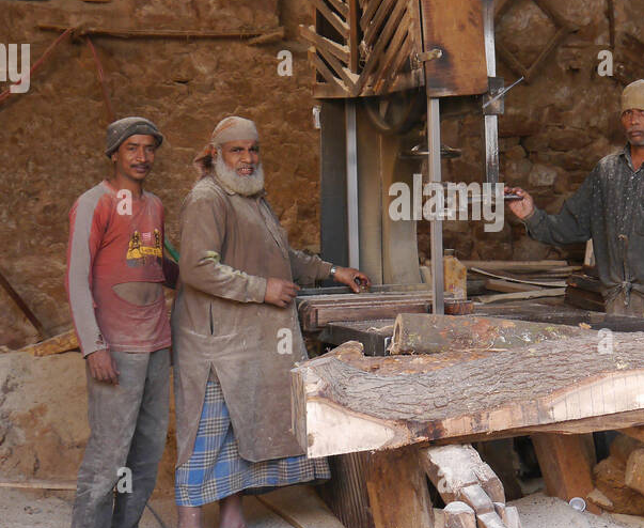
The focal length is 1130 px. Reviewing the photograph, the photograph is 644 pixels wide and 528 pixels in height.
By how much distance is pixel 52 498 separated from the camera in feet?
20.1

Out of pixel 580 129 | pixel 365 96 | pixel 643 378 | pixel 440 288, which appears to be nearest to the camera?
pixel 643 378

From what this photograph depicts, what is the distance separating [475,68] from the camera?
4430 mm

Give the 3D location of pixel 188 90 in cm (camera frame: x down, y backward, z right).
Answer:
(-118, -782, -90)

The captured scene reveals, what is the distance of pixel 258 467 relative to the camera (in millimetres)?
5192

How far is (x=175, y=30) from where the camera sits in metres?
7.77

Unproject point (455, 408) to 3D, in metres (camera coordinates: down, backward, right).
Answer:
(0.44, -3.46, 0.41)

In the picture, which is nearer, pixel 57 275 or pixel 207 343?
pixel 207 343

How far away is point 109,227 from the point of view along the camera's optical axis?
4.96 metres

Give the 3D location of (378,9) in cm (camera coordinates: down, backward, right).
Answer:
(-112, -498, 25)

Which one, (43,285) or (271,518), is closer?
(271,518)

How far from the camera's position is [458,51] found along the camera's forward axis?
174 inches

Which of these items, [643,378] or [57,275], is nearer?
[643,378]

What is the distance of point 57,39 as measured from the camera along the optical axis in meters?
7.58

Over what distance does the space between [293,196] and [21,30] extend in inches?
81.6

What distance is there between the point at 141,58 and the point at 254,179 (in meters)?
2.99

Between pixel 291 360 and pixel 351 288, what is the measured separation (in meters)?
0.48

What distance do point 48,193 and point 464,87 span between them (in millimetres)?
3986

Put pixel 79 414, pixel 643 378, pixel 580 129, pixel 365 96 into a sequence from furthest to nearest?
1. pixel 580 129
2. pixel 79 414
3. pixel 365 96
4. pixel 643 378

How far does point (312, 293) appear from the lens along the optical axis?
17.3 feet

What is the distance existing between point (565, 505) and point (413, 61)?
5.94 feet

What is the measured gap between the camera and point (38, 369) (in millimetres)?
6950

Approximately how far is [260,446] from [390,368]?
1.48m
